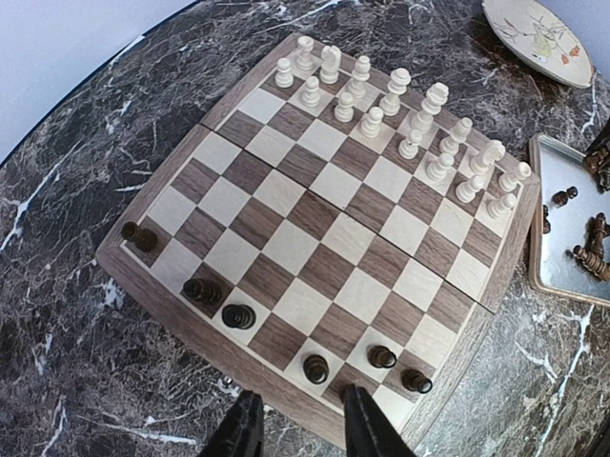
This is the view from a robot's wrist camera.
Where does the grey rectangular tray at column 556, row 273 sit laterally compared with the fingertips?
Answer: Right 24.8 cm
Where does the board at column 320, row 230 sit laterally compared with the fingertips?
Answer: Right 1.4 cm
Where does the dark pawn at column 143, row 237 sit laterally compared with the fingertips?
Answer: Left 11.3 cm
